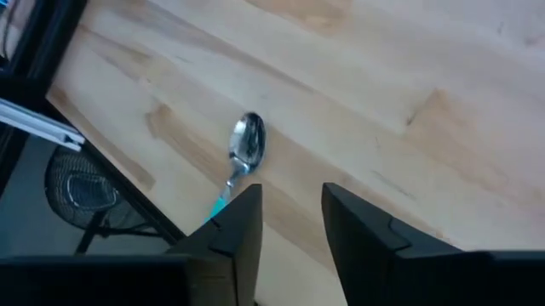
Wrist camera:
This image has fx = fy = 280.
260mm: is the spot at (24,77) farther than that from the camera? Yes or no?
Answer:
Yes.
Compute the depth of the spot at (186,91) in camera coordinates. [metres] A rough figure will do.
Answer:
0.29m.
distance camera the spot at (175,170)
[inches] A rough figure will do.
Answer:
11in.
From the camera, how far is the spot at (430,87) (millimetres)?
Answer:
206mm.
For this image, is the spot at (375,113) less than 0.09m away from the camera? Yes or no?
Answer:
No.
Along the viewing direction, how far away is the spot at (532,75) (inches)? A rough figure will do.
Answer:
7in.
